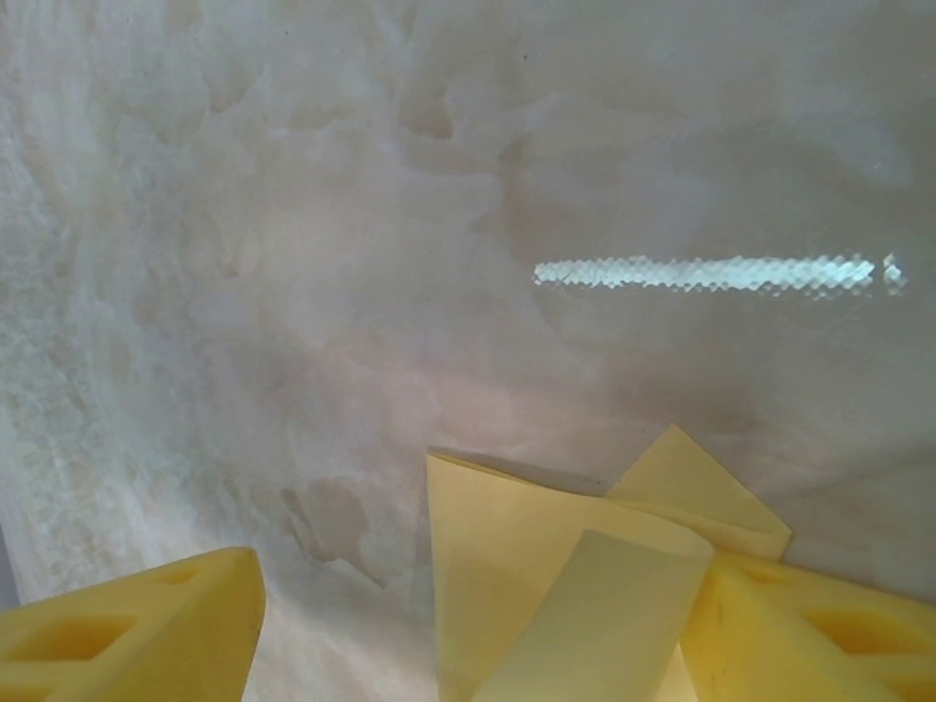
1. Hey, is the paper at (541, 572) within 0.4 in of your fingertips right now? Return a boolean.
false
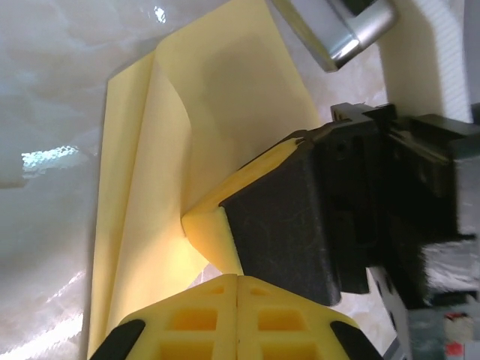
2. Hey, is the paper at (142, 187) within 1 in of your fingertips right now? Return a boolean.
false
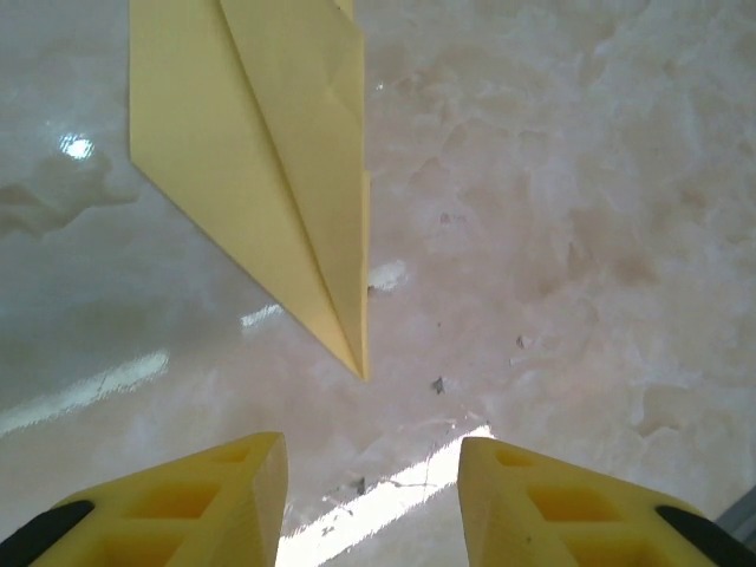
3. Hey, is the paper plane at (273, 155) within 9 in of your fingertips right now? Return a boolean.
true
